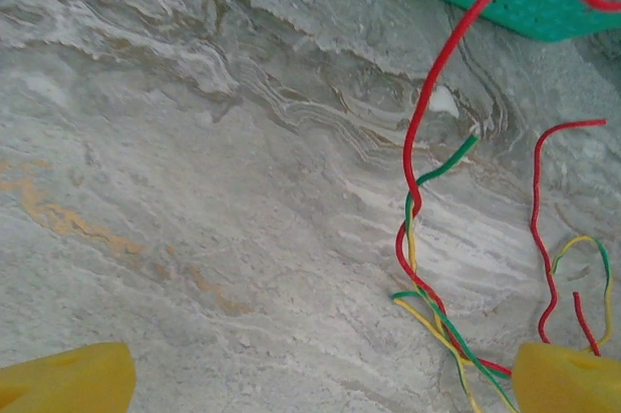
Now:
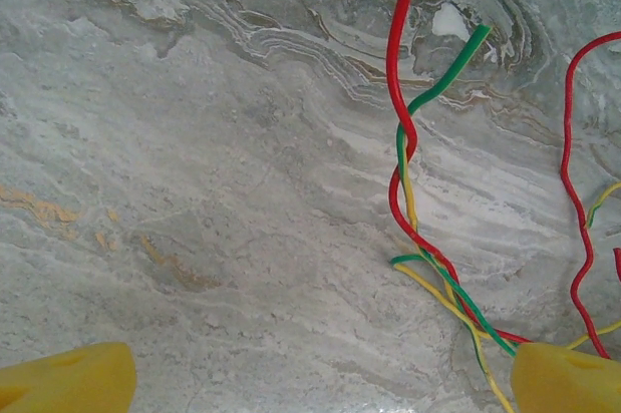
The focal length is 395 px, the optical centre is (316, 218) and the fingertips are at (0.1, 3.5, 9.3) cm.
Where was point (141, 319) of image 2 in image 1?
[188, 337]
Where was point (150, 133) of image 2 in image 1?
[204, 184]
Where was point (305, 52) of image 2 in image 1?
[328, 122]
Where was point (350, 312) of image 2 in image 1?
[356, 338]
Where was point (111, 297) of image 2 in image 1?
[165, 318]
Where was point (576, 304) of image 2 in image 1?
[543, 338]
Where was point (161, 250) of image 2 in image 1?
[207, 280]
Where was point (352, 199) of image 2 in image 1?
[361, 244]
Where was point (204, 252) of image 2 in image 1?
[241, 283]
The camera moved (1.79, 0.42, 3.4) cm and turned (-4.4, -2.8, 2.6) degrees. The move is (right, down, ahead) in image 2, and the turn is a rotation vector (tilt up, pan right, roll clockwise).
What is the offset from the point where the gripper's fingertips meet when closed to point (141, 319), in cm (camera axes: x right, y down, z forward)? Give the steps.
In image 1: (188, 337)
Lens distortion: small
Corrected for the turn = (188, 337) rotated by (4.4, 2.8, -2.6) degrees = (216, 308)
Disparity in x = 216 - 141 = 75 px
Pixels from centre = 216 - 316 = -100 px
Depth = (focal length * move right - pixels from centre * move ahead) / disparity = (395 * 1.79 - (-100) * 3.4) / 75 = (707.05 - (-340)) / 75 = 1047.05 / 75 = 14.0 cm
Right of the camera = (x - centre x) * depth / focal length = (141 - 316) * 14.0 / 395 = -6.2 cm
Down from the camera = (y - centre y) * depth / focal length = (319 - 218) * 14.0 / 395 = 3.6 cm
Offset = (right, down, depth) - fingertips = (-6.2, 3.6, 14.0) - (0.1, 3.5, 9.3) = (-6.3, 0.1, 4.7) cm
Between the fingers? no
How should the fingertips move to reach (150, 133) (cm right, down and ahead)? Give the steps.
In image 1: (204, 184)
Lens distortion: small
Corrected for the turn = (204, 184) rotated by (4.4, 2.8, -2.6) degrees = (222, 158)
Disparity in x = 222 - 150 = 72 px
Pixels from centre = 222 - 316 = -94 px
Depth = (focal length * move right - pixels from centre * move ahead) / disparity = (395 * 1.79 - (-94) * 3.4) / 72 = (707.05 - (-319.6)) / 72 = 1026.65 / 72 = 14.3 cm
Right of the camera = (x - centre x) * depth / focal length = (150 - 316) * 14.3 / 395 = -6.0 cm
Down from the camera = (y - centre y) * depth / focal length = (133 - 218) * 14.3 / 395 = -3.1 cm
Offset = (right, down, depth) - fingertips = (-6.0, -3.1, 14.3) - (0.1, 3.5, 9.3) = (-6.1, -6.6, 5.0) cm
Between the fingers? no
